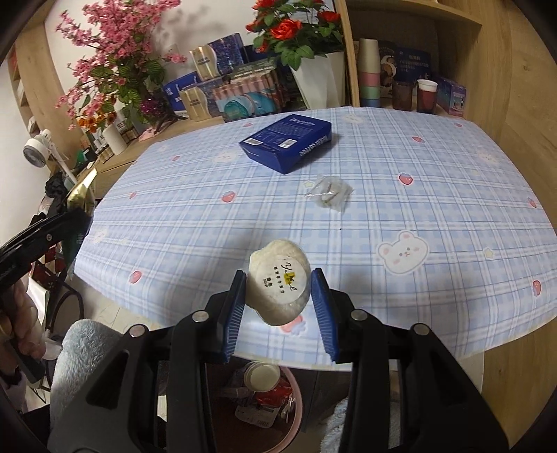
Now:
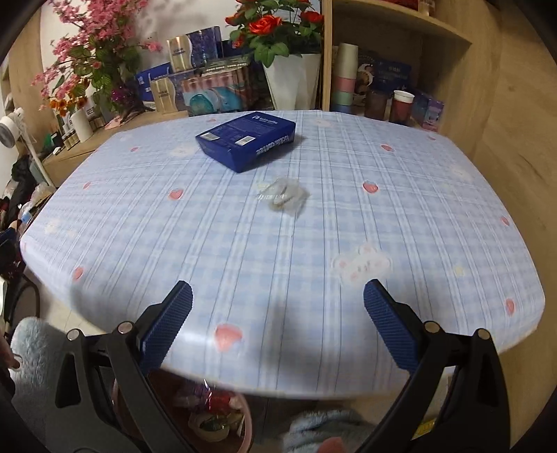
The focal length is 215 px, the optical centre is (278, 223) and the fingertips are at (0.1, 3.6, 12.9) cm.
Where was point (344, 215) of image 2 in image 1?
[384, 207]
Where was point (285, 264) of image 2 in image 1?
[336, 254]
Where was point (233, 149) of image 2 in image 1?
[278, 153]
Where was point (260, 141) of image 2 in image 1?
[302, 143]
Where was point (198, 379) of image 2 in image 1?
[260, 362]
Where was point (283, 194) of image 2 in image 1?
[329, 192]
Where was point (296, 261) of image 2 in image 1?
[346, 251]
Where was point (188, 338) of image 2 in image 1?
[254, 325]
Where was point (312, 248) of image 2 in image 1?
[358, 238]
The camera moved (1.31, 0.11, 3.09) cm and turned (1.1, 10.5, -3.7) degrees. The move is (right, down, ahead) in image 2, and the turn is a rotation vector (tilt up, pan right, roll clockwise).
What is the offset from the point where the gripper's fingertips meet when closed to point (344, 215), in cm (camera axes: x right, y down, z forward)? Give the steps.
Match in image 1: (384, 207)
Lens distortion: small
Without the rotation = (384, 207) rotated by (-1.1, -10.5, 3.7) degrees = (339, 217)
Shift in x = 339 − 344 = -5 px, too small to triangulate
Depth ≈ 26.4 cm
Right of the camera ≈ 8.3 cm
Down from the camera ≈ -1.0 cm
Offset = (right, down, depth) − fingertips = (8.3, -1.0, 26.4) − (0.1, 3.6, 12.9) = (8.2, -4.6, 13.5) cm
Would the fingertips close on that exact spot? no
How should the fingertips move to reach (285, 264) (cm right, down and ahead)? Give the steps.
Match in image 1: (336, 254)
Lens distortion: small
Without the rotation = (336, 254) rotated by (-1.1, -10.5, 3.7) degrees = (293, 260)
Shift in x = 293 − 285 = 8 px, too small to triangulate
Depth ≈ 22.0 cm
Right of the camera = (x − centre x) × depth / focal length = (285 − 278) × 22.0 / 215 = 0.7 cm
Down from the camera = (y − centre y) × depth / focal length = (264 − 223) × 22.0 / 215 = 4.2 cm
Offset = (right, down, depth) − fingertips = (0.7, 4.2, 22.0) − (0.1, 3.6, 12.9) = (0.6, 0.6, 9.1) cm
Would the fingertips close on that exact spot? no
